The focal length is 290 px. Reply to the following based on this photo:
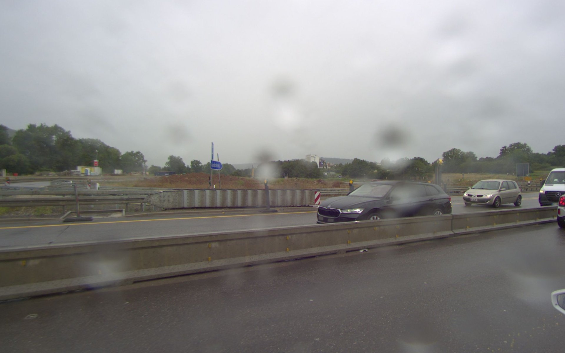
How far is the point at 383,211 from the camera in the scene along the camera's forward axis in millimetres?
7666

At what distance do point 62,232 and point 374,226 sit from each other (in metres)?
11.5

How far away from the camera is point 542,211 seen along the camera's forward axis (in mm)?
9366

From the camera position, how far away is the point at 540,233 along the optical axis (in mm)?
9245

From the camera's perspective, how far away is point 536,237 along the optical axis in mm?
9394

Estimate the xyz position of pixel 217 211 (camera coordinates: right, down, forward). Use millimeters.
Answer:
(-2884, 1350, 12416)

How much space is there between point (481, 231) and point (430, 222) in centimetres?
225

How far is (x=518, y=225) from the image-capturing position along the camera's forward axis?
976cm

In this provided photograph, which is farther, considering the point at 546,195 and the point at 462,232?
the point at 546,195

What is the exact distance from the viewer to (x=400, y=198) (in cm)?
699

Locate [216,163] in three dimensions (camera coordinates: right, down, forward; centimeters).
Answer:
(-403, -88, 1706)

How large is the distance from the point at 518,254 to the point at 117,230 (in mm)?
12344

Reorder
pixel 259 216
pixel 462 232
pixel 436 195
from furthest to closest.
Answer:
1. pixel 259 216
2. pixel 462 232
3. pixel 436 195

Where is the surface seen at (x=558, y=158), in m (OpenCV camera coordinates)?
(8.44, -0.61, 8.94)

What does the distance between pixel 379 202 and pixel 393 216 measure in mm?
504

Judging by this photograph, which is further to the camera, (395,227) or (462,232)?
(462,232)

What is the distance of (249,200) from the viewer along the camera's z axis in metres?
14.5

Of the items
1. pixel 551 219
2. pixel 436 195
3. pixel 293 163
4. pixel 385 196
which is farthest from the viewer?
pixel 293 163

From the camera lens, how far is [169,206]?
13.5 metres

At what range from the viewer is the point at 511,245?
966cm

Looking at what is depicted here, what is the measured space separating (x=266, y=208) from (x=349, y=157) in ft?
17.4

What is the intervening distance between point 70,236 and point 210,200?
5.56 metres

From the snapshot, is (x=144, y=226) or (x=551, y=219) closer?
(x=144, y=226)
